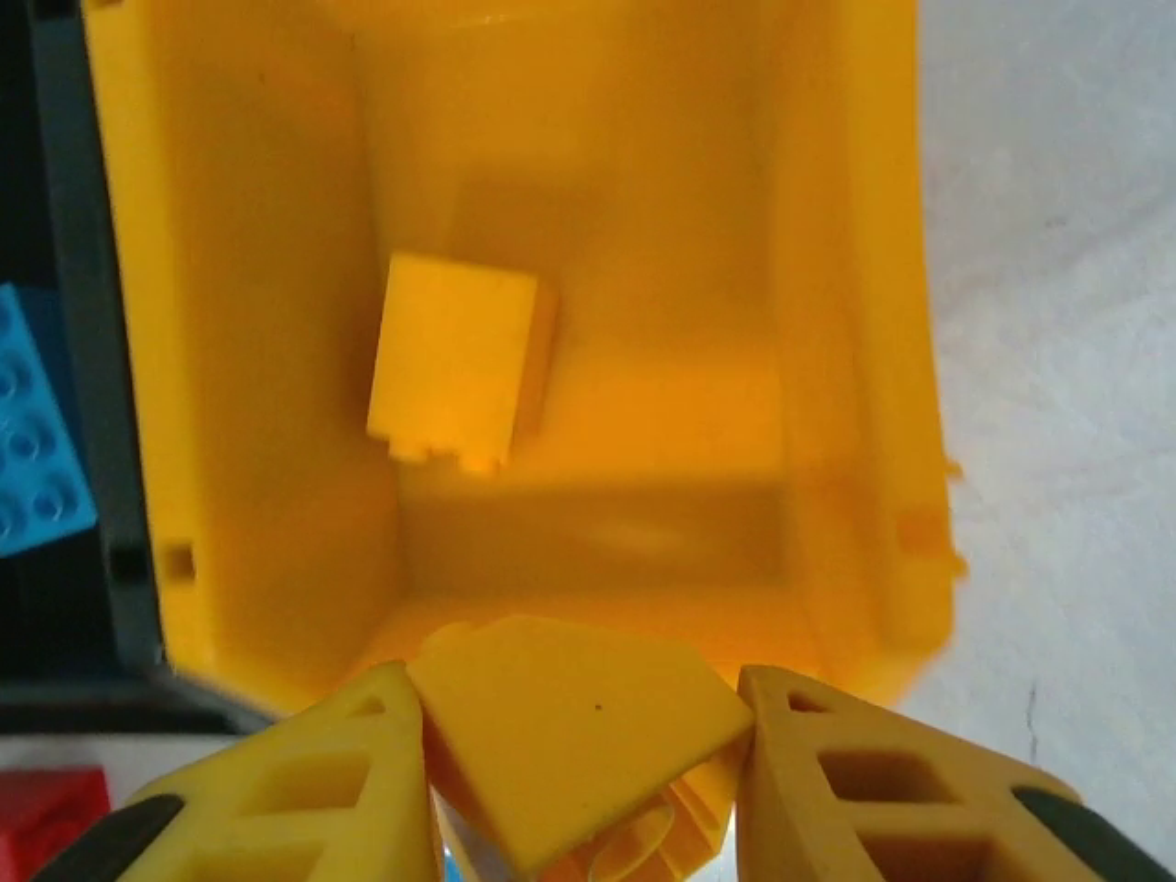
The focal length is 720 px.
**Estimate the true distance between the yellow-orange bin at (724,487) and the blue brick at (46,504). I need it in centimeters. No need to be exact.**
17 centimeters

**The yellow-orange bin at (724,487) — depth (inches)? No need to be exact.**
7 inches

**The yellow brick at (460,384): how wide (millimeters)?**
37 millimeters

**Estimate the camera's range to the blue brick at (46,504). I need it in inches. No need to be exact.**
7 inches

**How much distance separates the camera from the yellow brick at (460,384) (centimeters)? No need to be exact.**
15 centimeters

